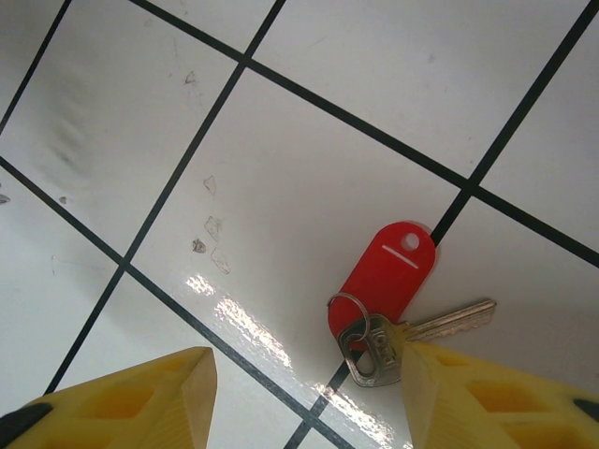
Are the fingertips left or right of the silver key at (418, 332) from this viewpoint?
left

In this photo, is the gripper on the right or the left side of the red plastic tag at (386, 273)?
left

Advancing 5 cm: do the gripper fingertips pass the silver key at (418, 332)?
yes

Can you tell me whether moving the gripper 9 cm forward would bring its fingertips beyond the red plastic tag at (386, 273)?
yes

